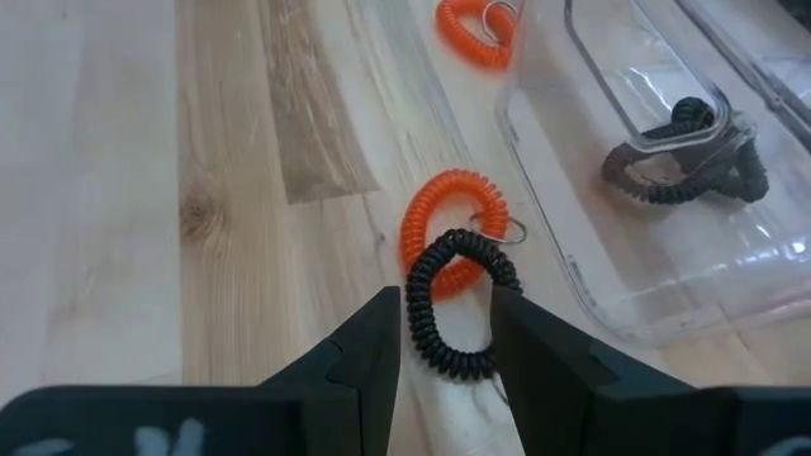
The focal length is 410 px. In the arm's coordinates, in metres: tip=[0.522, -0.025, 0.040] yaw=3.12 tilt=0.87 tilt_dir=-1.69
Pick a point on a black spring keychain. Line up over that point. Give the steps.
Black spring keychain: pixel (446, 310)
Where the gripper would land: (423, 338)
Error right in the picture: about 0.011 m
Error up in the picture: about 0.014 m
Picture right, in the arm's axes = (cos(yaw), sin(yaw)) = (cos(3.12), sin(3.12)) = (-1.000, 0.022)
Picture up, in the arm's axes = (-sin(yaw), cos(yaw)) = (-0.022, -1.000)
Move = error right * picture right + error up * picture up = 0.011 * (-1.000, 0.022) + 0.014 * (-0.022, -1.000) = (-0.011, -0.014) m
Goal = tip + move = (0.522, -0.025) + (-0.011, -0.014) = (0.511, -0.039) m
Length of the move = sqrt((-0.011)^2 + (-0.014)^2) = 0.018 m
Already lined up (within 0.02 m)? 0.018 < 0.02, so yes
